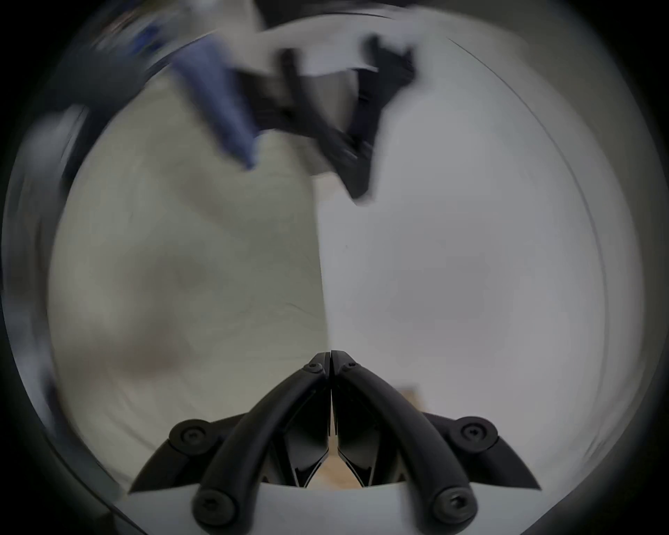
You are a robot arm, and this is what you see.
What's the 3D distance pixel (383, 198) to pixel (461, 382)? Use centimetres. 128.8 cm or so.
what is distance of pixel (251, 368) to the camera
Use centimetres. It's 42.8 cm away.
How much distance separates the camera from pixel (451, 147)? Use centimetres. That's 118.2 cm.
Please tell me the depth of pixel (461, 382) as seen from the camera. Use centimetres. 91.0 cm or so.
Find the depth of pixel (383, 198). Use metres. Pixel (383, 198) sits about 1.243 m away.
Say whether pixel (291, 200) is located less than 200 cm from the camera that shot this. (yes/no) yes
